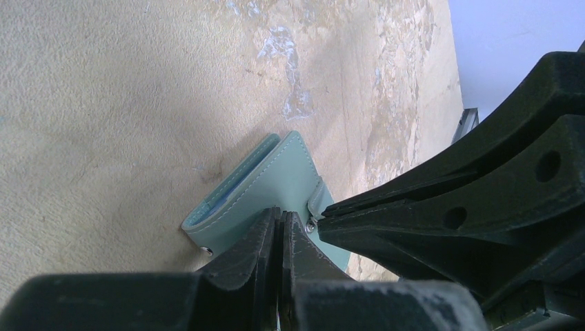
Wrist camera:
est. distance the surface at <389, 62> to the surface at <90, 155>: 0.263 metres
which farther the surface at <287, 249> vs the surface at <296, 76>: the surface at <296, 76>
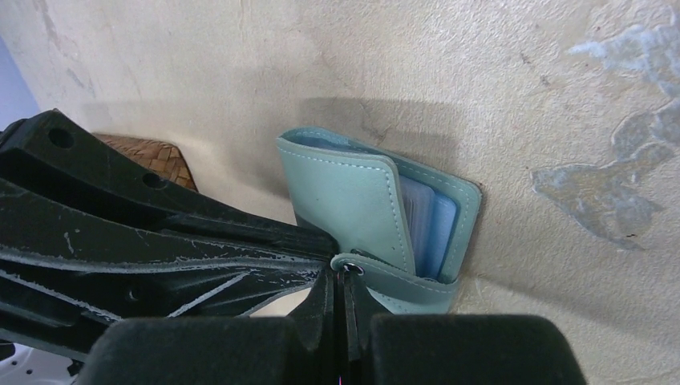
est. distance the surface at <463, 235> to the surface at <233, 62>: 0.139 metres
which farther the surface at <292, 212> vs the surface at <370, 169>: the surface at <292, 212>
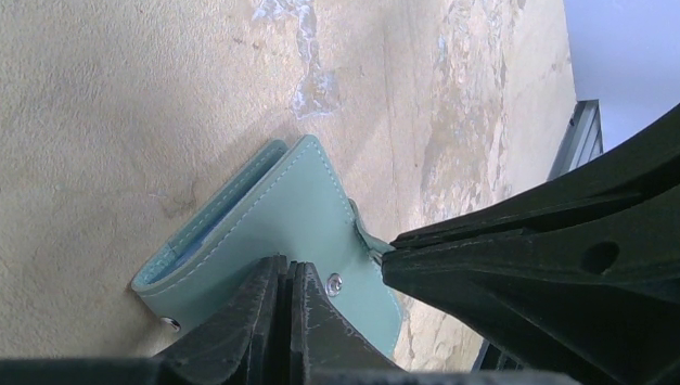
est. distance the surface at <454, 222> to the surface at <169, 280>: 0.091 metres
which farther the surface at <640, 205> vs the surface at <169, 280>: the surface at <169, 280>
